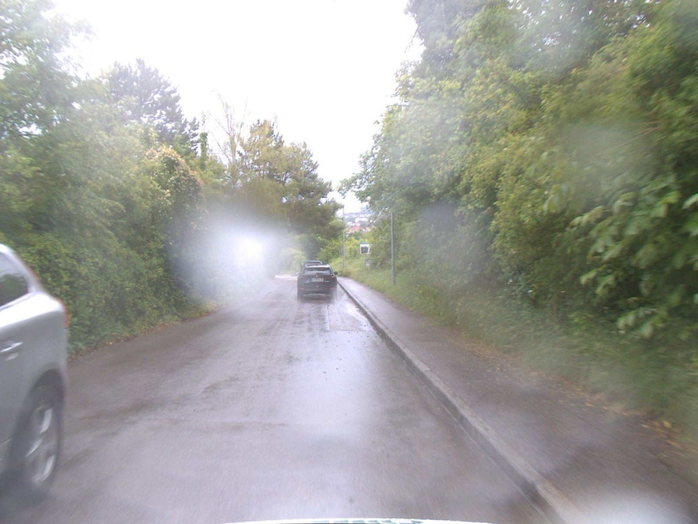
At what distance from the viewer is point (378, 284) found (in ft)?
109

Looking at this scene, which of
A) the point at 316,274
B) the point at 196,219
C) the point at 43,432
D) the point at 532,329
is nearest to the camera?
the point at 43,432

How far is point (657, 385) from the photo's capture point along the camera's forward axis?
6482 millimetres

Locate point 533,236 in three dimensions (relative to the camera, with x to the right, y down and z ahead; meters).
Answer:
(2.34, -0.31, 8.99)

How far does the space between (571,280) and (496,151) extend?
2.61 m

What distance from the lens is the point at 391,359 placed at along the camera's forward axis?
11985mm

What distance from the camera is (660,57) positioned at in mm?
5852

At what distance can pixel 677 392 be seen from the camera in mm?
6056

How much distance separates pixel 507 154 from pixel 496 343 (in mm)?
2985

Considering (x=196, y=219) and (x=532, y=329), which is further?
(x=196, y=219)

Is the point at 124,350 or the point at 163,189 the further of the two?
the point at 163,189

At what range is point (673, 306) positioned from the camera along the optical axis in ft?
20.7

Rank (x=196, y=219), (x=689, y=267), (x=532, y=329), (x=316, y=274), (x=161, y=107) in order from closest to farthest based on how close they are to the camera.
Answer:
(x=689, y=267) < (x=532, y=329) < (x=196, y=219) < (x=316, y=274) < (x=161, y=107)

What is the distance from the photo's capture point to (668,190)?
593 cm

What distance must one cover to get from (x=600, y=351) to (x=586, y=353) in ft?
2.06

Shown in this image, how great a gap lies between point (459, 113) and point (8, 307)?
412 inches

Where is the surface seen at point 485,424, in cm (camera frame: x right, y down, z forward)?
(125, 142, 649)

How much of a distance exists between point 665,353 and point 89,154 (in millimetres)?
9482

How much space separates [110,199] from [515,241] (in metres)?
8.63

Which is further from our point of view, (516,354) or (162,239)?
(162,239)

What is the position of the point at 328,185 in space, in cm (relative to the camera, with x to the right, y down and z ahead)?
(-176, -615, 5970)

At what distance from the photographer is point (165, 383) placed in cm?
904

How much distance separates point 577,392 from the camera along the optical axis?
7.72m
